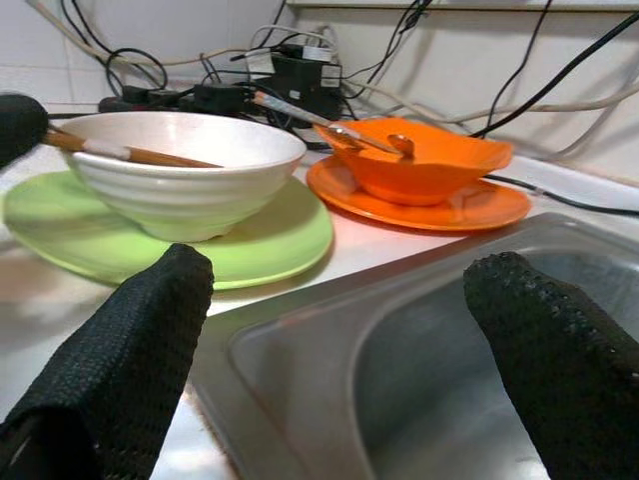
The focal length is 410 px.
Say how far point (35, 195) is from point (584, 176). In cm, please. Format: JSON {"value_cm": 53}
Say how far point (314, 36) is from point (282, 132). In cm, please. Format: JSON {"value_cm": 52}
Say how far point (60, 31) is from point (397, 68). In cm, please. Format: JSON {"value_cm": 52}
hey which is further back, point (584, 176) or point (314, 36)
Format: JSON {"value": "point (314, 36)"}
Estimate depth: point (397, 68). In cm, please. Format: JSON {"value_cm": 63}
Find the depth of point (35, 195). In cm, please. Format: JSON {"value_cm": 28}
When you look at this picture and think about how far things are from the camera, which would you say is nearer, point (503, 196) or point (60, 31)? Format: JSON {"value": "point (503, 196)"}
